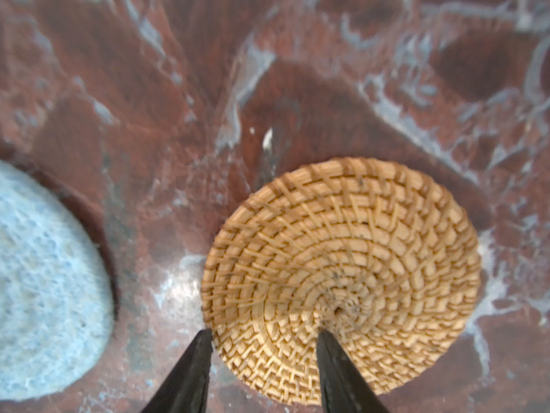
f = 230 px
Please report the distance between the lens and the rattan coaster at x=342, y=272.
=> around 88 millimetres
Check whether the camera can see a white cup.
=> no
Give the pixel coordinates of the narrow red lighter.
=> not in view
